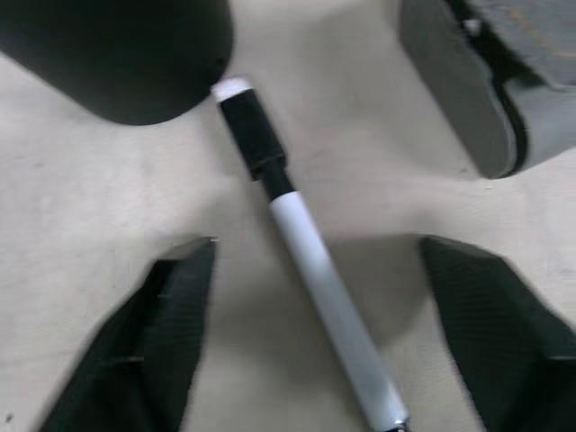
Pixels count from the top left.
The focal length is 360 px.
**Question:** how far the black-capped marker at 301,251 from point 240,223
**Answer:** 23 mm

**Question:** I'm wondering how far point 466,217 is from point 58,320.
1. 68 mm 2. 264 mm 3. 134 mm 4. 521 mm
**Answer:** 3.

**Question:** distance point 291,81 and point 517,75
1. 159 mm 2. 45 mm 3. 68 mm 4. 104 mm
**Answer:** 3.

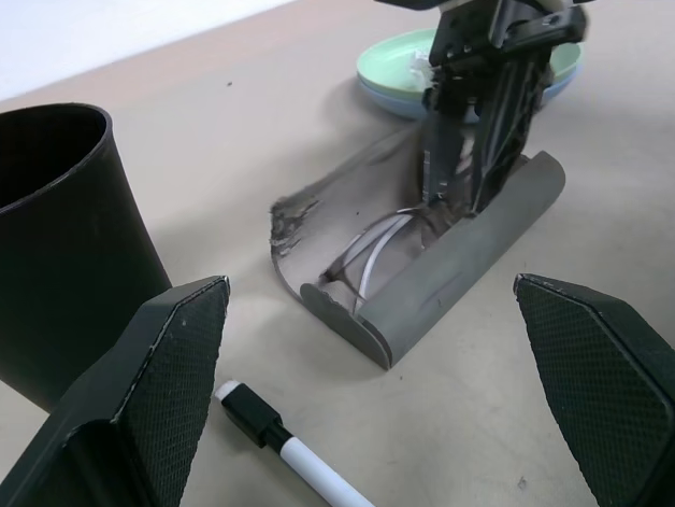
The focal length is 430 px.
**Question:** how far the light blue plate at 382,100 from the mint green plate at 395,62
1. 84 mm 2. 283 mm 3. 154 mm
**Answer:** 1.

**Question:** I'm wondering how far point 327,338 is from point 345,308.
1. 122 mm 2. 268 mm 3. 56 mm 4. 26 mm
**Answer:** 4.

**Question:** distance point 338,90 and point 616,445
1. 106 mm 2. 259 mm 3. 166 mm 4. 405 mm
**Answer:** 4.

